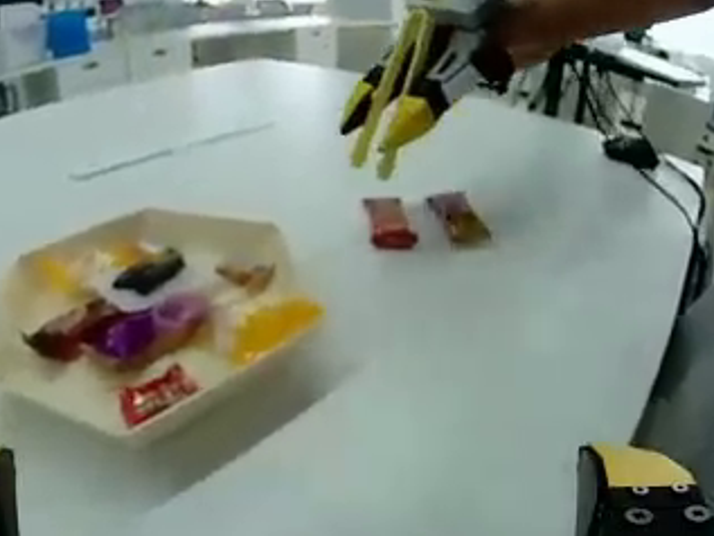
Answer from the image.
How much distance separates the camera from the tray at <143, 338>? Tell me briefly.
The tray at <143, 338> is at a depth of 239 mm.
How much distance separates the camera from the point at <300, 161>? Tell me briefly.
The point at <300, 161> is at a depth of 544 mm.
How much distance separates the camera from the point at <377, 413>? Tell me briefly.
The point at <377, 413> is at a depth of 236 mm.
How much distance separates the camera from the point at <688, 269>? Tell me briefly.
The point at <688, 269> is at a depth of 378 mm.
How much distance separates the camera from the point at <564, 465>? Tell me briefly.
The point at <564, 465> is at a depth of 207 mm.
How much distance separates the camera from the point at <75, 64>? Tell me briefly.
The point at <75, 64> is at a depth of 1933 mm.
